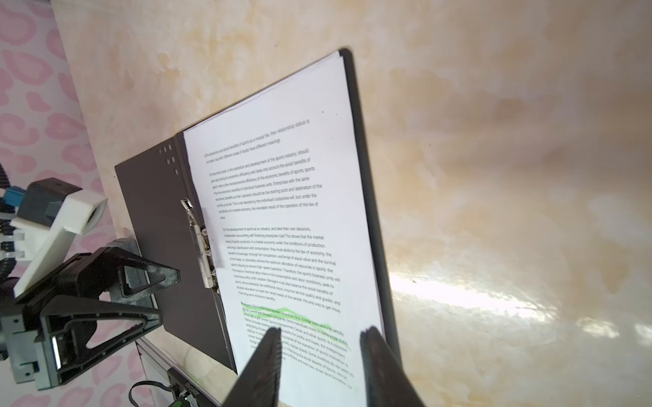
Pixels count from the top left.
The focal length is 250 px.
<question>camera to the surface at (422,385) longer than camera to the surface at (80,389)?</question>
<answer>No.</answer>
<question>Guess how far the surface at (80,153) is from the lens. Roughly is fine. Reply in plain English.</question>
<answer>Roughly 559 millimetres from the viewpoint.</answer>
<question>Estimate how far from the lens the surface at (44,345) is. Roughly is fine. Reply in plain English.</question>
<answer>189 millimetres or so.</answer>
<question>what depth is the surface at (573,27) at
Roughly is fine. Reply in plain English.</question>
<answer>Looks like 102 millimetres.</answer>
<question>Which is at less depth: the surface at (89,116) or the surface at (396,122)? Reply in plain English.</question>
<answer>The surface at (396,122).</answer>
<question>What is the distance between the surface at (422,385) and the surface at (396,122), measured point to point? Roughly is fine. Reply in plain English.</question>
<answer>Close to 172 millimetres.</answer>
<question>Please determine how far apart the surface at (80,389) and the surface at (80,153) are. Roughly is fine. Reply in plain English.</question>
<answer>Straight line: 510 millimetres.</answer>
